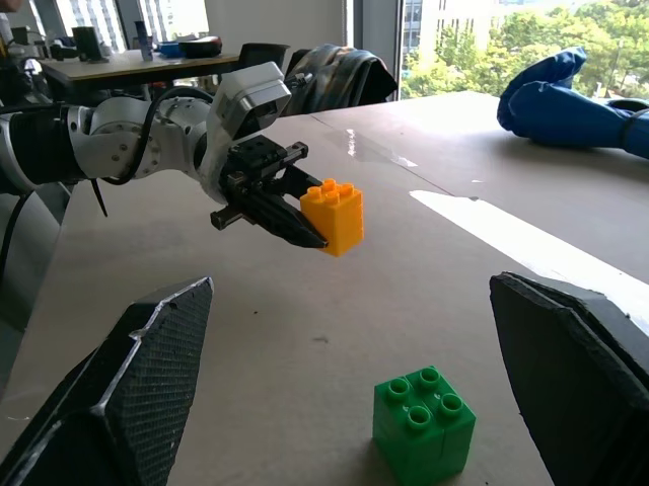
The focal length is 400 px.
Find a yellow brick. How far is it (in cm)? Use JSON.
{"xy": [332, 207], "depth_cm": 26.3}
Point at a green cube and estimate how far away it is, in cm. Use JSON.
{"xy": [424, 422], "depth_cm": 16.0}
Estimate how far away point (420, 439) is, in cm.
15.9
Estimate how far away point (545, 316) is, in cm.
7.5
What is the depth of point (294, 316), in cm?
27.0
